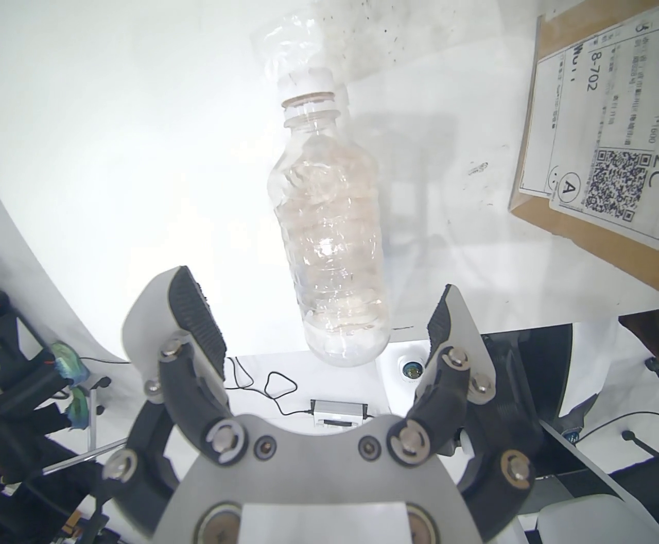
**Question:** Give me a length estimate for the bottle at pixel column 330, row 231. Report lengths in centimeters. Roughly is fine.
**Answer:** 17 cm

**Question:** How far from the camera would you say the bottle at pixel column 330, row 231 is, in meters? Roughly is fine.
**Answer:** 0.14 m

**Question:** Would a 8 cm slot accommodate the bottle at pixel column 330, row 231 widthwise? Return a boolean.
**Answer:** true

